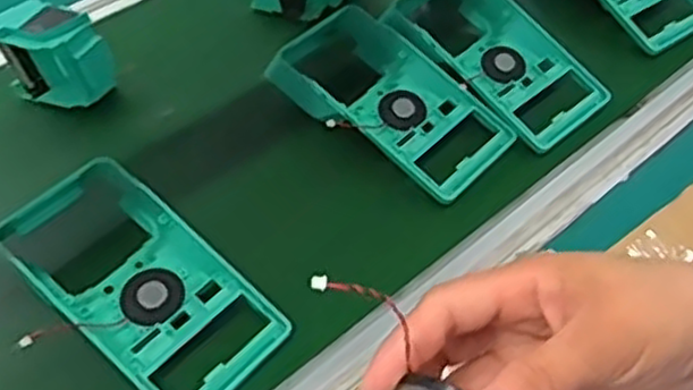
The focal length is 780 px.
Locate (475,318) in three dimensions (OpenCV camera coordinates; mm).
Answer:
(50, 46, 296)

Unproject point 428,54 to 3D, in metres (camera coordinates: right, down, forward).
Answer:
(0.064, -0.108, 0.591)

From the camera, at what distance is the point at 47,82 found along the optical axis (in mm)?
683

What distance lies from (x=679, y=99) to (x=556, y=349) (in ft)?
1.242

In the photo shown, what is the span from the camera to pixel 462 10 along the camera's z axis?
0.677 m

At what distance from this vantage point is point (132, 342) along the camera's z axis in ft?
1.606

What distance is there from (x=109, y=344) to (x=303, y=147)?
0.581 ft

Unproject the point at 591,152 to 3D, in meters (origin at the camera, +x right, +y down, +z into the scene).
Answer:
(0.183, -0.031, 0.561)

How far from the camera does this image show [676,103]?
22.45 inches

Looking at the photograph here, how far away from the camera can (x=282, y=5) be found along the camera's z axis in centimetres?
70.0

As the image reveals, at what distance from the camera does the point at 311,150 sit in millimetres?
571

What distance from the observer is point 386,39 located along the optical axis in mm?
612

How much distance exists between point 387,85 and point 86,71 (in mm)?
231

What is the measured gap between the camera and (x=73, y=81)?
2.158 ft

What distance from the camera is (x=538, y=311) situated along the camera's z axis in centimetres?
29.3
